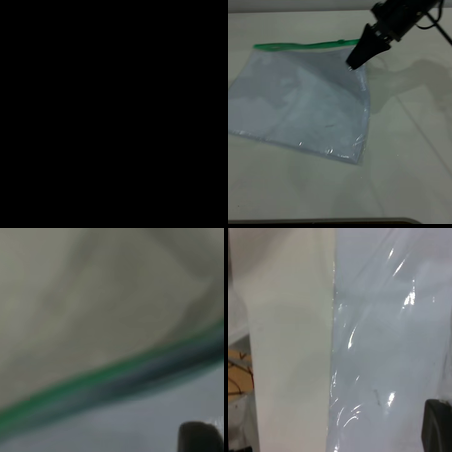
Estimate, in the real 3D scene, the distance from the zipper seen at (73, 387) to the point at (135, 430). I need it in centimetres.
4.2
Guess how far the zipper seen at (73, 387) is from the lens. I need it in centimetres.
33.6
Tell me how far into the scene the point at (14, 258) sits, measured from the camera. I need it in centimetres.
34.6
If I'm looking through this camera, how far away is the point at (167, 288), in centimetres?
36.0
Is the point at (135, 430) less than 76cm from the camera? Yes or no?
yes
What's the distance to the point at (36, 434) from the camera position, in centimetres?
32.7
Along the viewing direction, how far away is the point at (59, 245), in centimetres?
35.3
